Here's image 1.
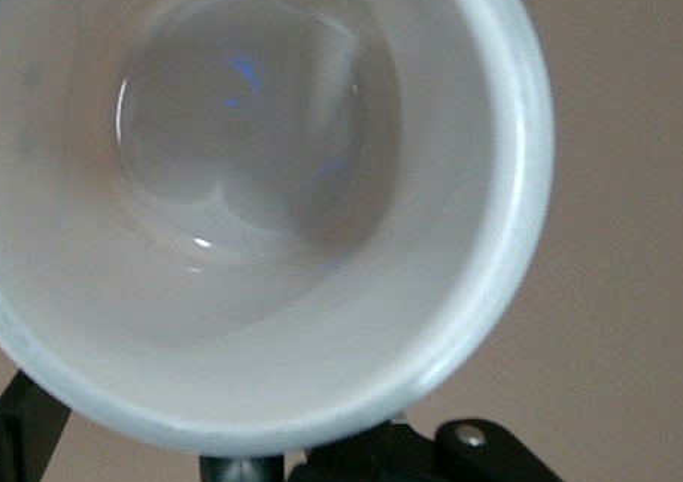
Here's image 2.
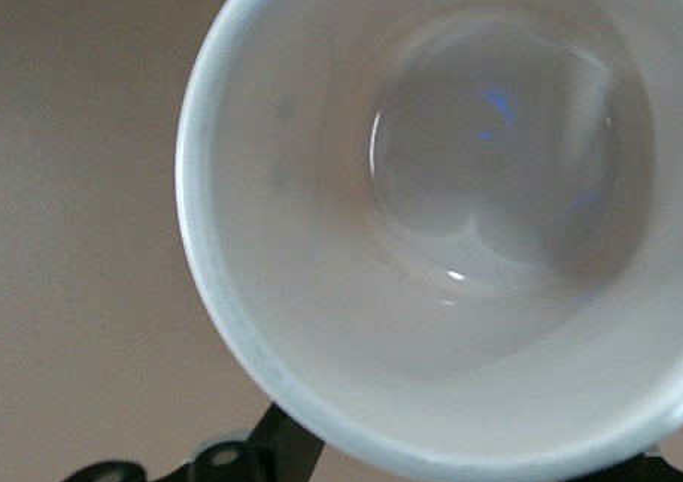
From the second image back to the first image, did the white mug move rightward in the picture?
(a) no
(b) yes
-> (a) no
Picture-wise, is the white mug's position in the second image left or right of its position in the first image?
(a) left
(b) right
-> (b) right
